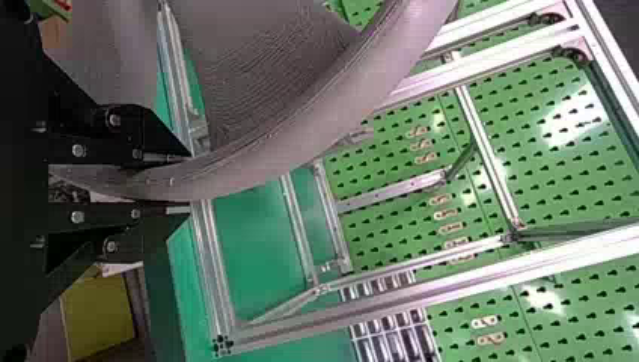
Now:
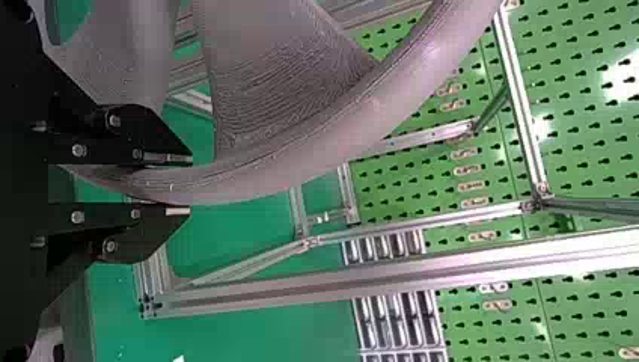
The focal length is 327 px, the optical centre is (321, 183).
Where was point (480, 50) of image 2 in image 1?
[441, 110]
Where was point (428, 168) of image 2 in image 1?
[411, 214]
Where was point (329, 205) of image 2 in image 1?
[328, 256]
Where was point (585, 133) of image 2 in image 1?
[538, 175]
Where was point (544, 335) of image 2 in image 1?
out of view
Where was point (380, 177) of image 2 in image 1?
[368, 226]
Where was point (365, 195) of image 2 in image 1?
[356, 244]
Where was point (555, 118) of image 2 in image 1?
[512, 164]
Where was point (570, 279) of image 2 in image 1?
[550, 306]
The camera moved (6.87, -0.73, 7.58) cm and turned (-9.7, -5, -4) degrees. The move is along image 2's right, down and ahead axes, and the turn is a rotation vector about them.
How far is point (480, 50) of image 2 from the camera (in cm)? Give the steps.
In image 1: (441, 110)
Lens distortion: small
Without the rotation = (441, 110) rotated by (9.7, 5, 4) degrees = (490, 55)
Parallax in x = 490 - 480 = 10 px
Pixels from centre = 490 - 321 = 169 px
Depth = (focal length * move right - pixels from centre * move ahead) / parallax = (327 * 6.87 - 169 * 7.58) / 10 = (2246.49 - 1281.02) / 10 = 965.47 / 10 = 96.5 cm
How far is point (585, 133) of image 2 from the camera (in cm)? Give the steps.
In image 1: (538, 175)
Lens distortion: small
Without the rotation = (538, 175) rotated by (9.7, 5, 4) degrees = (588, 134)
Parallax in x = 588 - 585 = 3 px, too small to triangulate
Depth by eye ~ 88.4 cm
